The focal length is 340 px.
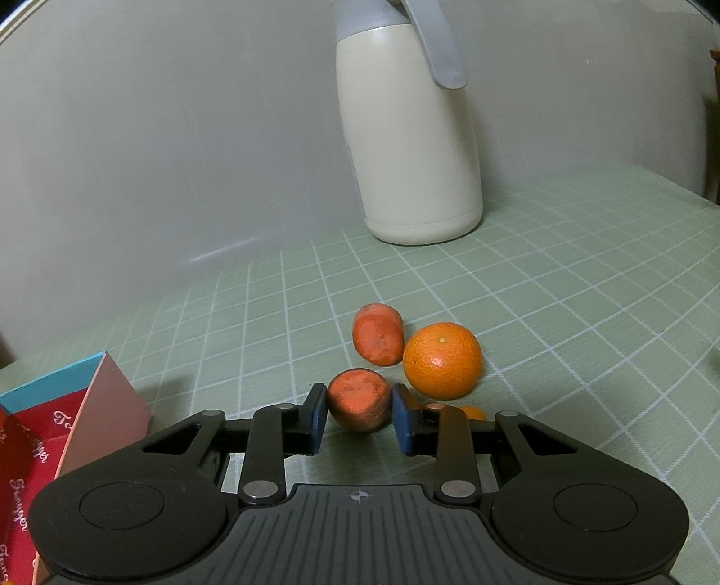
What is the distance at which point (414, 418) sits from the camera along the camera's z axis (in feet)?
0.337

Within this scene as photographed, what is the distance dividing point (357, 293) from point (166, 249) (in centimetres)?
28.1

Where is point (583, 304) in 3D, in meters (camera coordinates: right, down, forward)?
(0.153, -0.004, 0.194)

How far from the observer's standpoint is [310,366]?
208mm

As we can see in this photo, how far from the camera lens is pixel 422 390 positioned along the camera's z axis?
0.505 ft

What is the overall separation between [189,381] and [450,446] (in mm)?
204

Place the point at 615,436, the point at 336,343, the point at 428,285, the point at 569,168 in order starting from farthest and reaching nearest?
the point at 569,168 → the point at 428,285 → the point at 336,343 → the point at 615,436

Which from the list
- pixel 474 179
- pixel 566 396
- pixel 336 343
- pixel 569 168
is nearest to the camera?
pixel 566 396

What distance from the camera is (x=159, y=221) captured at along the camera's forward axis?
0.362m

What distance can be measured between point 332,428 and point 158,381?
157 mm

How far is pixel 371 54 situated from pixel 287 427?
277 mm

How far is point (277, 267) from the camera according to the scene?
0.345m

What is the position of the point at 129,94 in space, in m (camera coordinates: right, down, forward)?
(-0.278, -0.262, 0.272)

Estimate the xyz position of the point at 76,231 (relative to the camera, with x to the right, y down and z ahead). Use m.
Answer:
(-0.391, -0.111, 0.335)

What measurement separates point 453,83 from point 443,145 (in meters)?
0.069

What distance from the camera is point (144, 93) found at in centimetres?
27.8

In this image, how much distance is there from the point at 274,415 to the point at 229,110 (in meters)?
0.365

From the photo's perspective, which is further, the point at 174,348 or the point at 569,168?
the point at 569,168

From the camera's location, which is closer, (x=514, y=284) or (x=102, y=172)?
(x=514, y=284)

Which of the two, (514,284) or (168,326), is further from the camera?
(168,326)

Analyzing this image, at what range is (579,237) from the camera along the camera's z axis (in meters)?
0.265

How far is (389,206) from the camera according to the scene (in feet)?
0.980

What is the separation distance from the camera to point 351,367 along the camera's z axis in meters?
0.200
